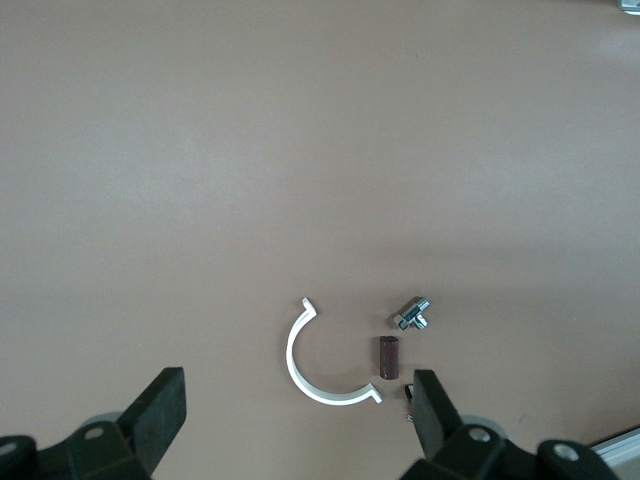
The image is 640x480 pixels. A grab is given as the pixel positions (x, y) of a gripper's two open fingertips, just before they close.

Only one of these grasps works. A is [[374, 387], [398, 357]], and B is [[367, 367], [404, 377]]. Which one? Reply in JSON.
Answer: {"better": "B", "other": "finger_hits_object"}

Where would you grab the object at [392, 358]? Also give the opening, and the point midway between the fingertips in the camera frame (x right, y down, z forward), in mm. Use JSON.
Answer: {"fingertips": [[372, 355], [402, 355]], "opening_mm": 47, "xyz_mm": [101, 175, 611]}

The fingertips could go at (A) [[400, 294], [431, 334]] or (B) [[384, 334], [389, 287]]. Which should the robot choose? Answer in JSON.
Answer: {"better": "A", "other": "misses"}

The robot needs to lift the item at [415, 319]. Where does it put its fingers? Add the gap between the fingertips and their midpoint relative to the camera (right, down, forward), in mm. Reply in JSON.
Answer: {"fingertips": [[403, 301], [425, 330]], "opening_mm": 59, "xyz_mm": [143, 112, 608]}

